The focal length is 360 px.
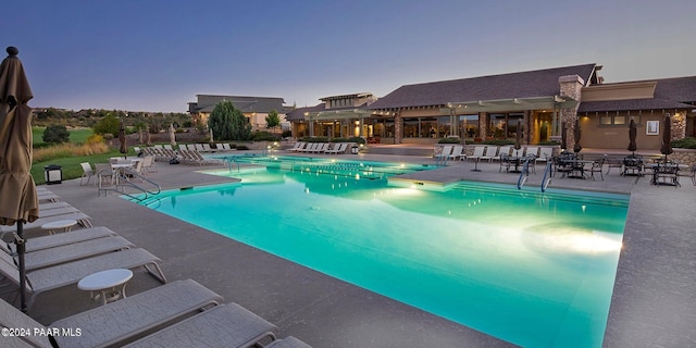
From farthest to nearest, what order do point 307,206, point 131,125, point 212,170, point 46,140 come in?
point 131,125 → point 46,140 → point 212,170 → point 307,206

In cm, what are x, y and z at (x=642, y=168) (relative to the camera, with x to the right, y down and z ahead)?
(993, -20, 1218)

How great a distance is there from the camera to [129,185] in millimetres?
10477

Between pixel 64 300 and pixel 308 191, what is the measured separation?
8509 mm

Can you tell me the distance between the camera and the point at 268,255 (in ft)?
15.4

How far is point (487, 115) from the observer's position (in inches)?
1009

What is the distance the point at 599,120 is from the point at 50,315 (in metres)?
26.5

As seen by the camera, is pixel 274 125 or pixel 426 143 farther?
pixel 274 125

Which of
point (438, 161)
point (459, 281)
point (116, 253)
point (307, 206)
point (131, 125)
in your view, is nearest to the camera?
point (116, 253)

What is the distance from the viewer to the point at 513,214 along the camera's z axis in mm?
8445

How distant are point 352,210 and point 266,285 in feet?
18.2

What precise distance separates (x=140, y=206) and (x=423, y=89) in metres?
26.6

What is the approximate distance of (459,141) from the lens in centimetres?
2130

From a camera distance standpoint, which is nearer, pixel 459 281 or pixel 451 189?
pixel 459 281

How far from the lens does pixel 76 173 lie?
43.0ft

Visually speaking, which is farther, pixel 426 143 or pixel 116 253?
pixel 426 143

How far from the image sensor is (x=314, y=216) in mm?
8523

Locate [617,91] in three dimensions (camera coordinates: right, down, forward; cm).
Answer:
(1646, -502, 2206)

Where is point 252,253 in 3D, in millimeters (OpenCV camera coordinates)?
(-1243, 1045, 4715)

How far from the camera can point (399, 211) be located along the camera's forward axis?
29.2ft

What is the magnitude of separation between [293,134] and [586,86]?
27133 mm

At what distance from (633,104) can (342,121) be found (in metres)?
21.8

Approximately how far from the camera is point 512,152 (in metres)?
18.1
